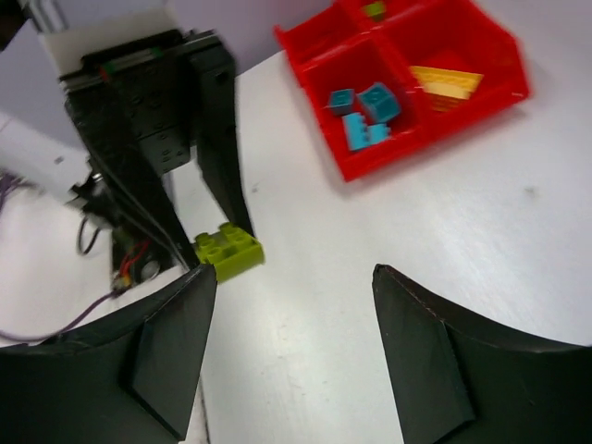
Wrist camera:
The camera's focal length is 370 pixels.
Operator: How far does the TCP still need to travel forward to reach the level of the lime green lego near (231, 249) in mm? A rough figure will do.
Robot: 38
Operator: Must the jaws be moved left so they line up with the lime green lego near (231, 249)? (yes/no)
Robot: Yes.
